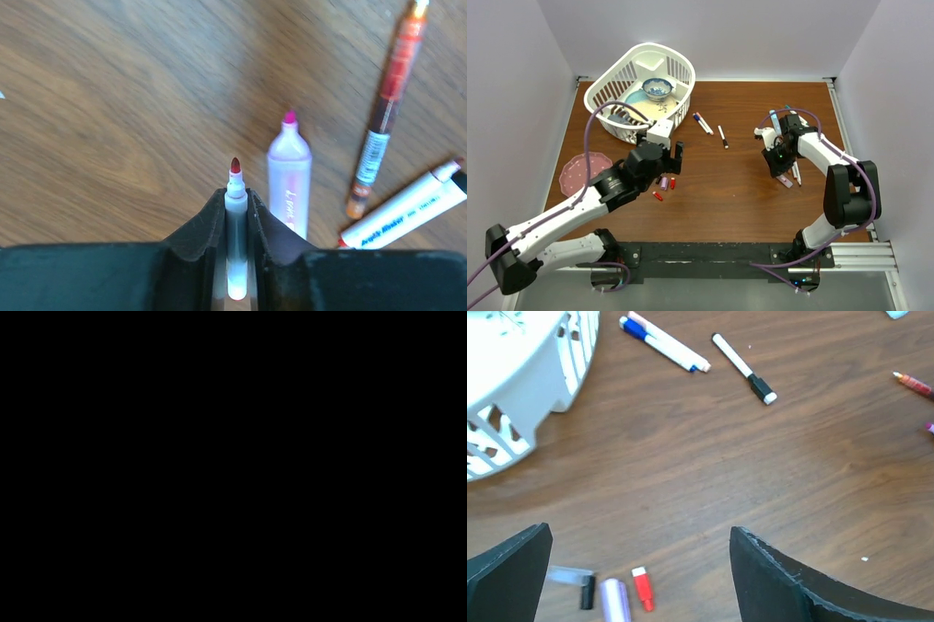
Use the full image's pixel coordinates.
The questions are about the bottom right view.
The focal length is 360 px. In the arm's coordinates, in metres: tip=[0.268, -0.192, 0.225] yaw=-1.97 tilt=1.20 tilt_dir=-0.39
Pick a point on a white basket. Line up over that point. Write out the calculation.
White basket: at (542, 389)
Spot straight below the gripper: (650, 577)
Offset right in the picture: about -0.094 m
Offset up in the picture: about 0.150 m
Picture right, in the arm's axes = (cos(yaw), sin(yaw)) = (cos(-1.97), sin(-1.97)) = (-0.389, -0.921)
Picture up, in the arm's axes = (-sin(yaw), cos(yaw)) = (0.921, -0.389)
Move = offset right * picture right + offset up * picture up = -0.094 * (-0.389, -0.921) + 0.150 * (0.921, -0.389) = (0.175, 0.028) m
Goal = tip + move = (0.268, -0.192) + (0.175, 0.028) = (0.443, -0.164) m
Length of the move = sqrt(0.175^2 + 0.028^2) = 0.177 m
Lined up before moving (within 0.02 m)? 0.177 >= 0.02, so no
